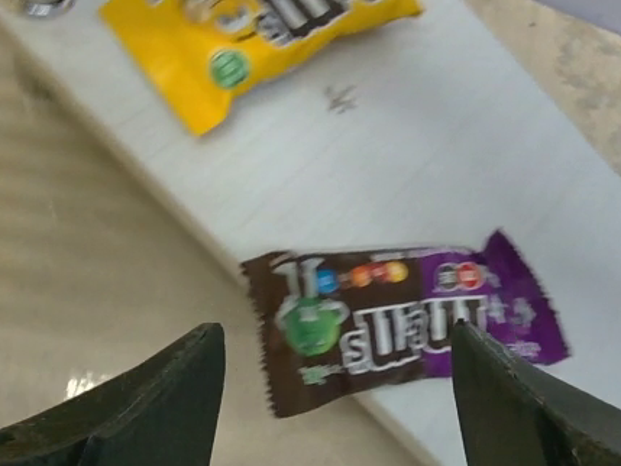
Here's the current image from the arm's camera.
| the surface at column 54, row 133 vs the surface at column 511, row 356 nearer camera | surface at column 511, row 356 |
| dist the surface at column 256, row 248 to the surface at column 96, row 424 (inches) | 5.8 |
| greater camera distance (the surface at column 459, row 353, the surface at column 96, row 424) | surface at column 459, row 353 |
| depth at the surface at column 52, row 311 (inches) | 10.0 |
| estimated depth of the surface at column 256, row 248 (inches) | 9.0 |
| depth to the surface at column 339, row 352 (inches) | 8.2 |
